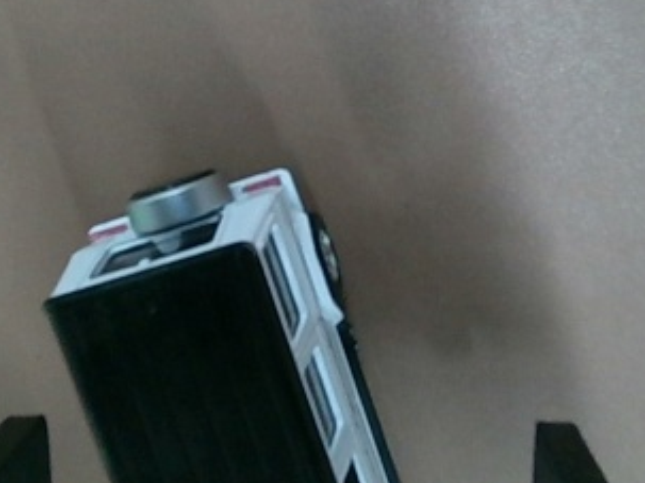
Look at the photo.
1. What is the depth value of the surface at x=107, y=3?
The camera is 19cm from the surface at x=107, y=3.
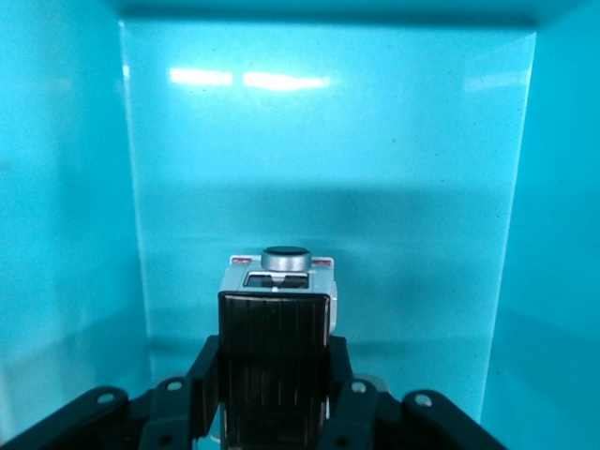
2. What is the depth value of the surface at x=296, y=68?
The camera is 19cm from the surface at x=296, y=68.
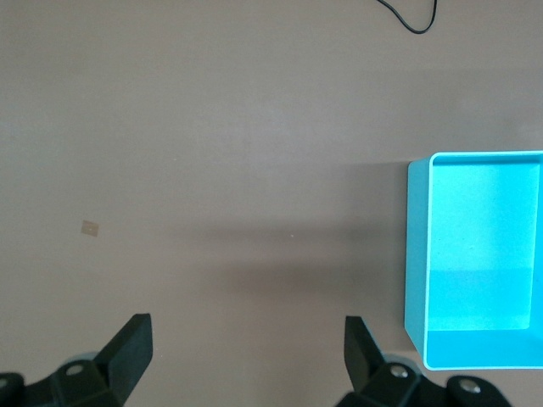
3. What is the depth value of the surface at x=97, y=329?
The camera is 59cm from the surface at x=97, y=329.
